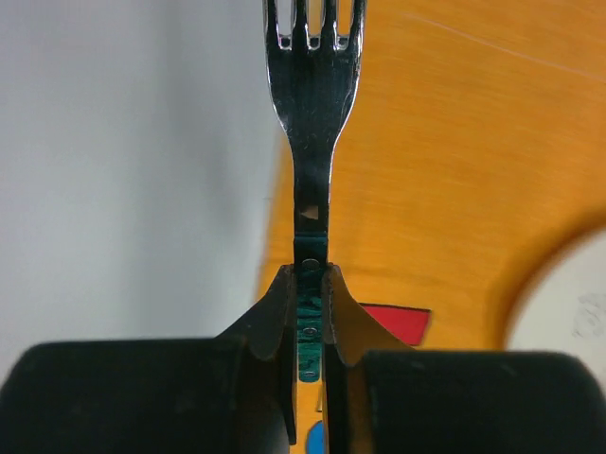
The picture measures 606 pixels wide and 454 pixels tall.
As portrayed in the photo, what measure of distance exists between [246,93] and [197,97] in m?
0.028

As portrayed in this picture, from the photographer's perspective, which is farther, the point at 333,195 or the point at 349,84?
the point at 333,195

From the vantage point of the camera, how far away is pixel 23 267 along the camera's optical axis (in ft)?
0.746

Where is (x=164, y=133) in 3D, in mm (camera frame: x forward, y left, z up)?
(213, 83, 54)

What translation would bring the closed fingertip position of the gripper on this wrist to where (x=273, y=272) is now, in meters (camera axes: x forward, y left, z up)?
(0.105, 0.025, -0.012)

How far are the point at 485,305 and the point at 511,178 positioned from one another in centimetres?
10.3

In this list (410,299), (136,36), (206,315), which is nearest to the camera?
(136,36)

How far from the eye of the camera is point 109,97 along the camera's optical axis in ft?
0.662

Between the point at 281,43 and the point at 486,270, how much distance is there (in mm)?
246

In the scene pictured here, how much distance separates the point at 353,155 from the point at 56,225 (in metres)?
0.187

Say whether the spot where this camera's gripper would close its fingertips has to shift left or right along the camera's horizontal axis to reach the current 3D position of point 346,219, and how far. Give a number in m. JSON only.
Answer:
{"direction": "right", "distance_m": 0.025}

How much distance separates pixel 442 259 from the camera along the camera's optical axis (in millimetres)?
272

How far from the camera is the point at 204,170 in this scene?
0.224 metres

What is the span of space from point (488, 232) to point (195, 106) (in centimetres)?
21.7

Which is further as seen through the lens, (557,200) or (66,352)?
(557,200)

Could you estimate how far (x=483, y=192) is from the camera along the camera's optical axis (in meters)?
0.257

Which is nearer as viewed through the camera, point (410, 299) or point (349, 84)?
point (349, 84)

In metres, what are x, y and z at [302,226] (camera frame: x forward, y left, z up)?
(0.120, 0.002, 0.000)

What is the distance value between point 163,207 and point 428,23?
19.2cm

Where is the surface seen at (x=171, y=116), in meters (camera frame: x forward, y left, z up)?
(0.210, 0.078, 0.063)

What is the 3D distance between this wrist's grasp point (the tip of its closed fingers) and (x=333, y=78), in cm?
7.7

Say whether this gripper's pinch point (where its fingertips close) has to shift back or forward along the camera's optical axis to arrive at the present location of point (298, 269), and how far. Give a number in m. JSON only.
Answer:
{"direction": "back", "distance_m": 0.023}

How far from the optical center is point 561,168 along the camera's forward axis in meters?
0.260

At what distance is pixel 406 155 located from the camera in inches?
9.42

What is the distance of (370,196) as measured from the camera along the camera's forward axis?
0.804 feet

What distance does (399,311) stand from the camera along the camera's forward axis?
283mm

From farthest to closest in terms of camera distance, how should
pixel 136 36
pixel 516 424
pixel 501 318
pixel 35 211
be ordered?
pixel 501 318
pixel 35 211
pixel 136 36
pixel 516 424
